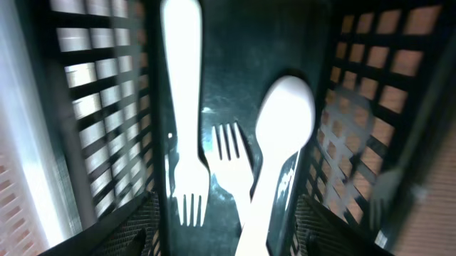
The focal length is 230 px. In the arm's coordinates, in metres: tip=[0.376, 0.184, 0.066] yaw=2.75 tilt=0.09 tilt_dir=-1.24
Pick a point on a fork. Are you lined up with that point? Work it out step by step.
Fork: pixel (229, 163)
Spot straight below the gripper: (232, 140)
Offset right in the image: about -0.003 m
Offset up in the image: about -0.020 m
Image right, in the arm's axes = (cos(yaw), sin(yaw)) = (cos(2.75), sin(2.75)) = (-0.924, 0.382)
Image up, in the arm's axes = (-sin(yaw), cos(yaw)) = (-0.382, -0.924)
Move = offset right * image right + offset up * image up = -0.003 * (-0.924, 0.382) + (-0.020) * (-0.382, -0.924) = (0.010, 0.017) m
Target = tip + move = (0.376, 0.184) + (0.010, 0.017) = (0.386, 0.201) m
Length of the move = sqrt(0.010^2 + 0.017^2) = 0.01972 m
Lined up (within 0.02 m)? 0.01972 < 0.02, so yes
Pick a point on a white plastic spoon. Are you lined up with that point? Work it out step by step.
White plastic spoon: pixel (286, 120)
Spot straight below the gripper: (232, 140)
Offset right in the image: about 0.033 m
Offset up in the image: about 0.020 m
Image right, in the arm's axes = (cos(yaw), sin(yaw)) = (cos(2.75), sin(2.75)) = (-0.924, 0.382)
Image up, in the arm's axes = (-sin(yaw), cos(yaw)) = (-0.382, -0.924)
Move = offset right * image right + offset up * image up = 0.033 * (-0.924, 0.382) + 0.020 * (-0.382, -0.924) = (-0.038, -0.006) m
Target = tip + move = (0.376, 0.184) + (-0.038, -0.006) = (0.338, 0.178) m
Length of the move = sqrt((-0.038)^2 + (-0.006)^2) = 0.038 m
Lined up (within 0.02 m)? 0.038 >= 0.02, so no
